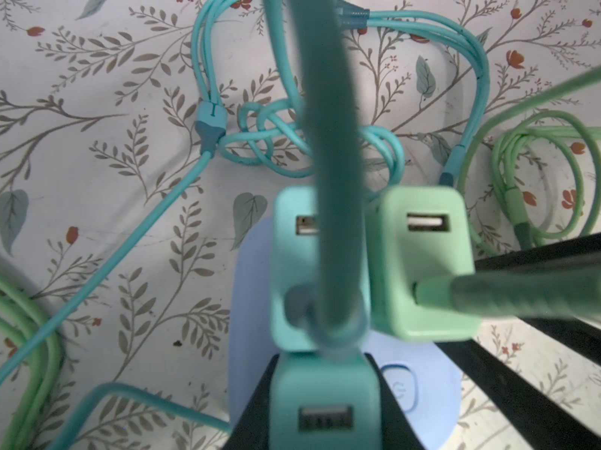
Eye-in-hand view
So how far away from us is the spot at pixel column 73, row 194 in this picture? In centimetres, please.
~14.7cm
The spot at pixel column 595, row 15 nearer to the lens than the spot at pixel column 122, row 356? Reply YES or NO.
NO
Estimate the camera's range to the spot at pixel column 563, row 366. In centimetres, please.
~13.1cm
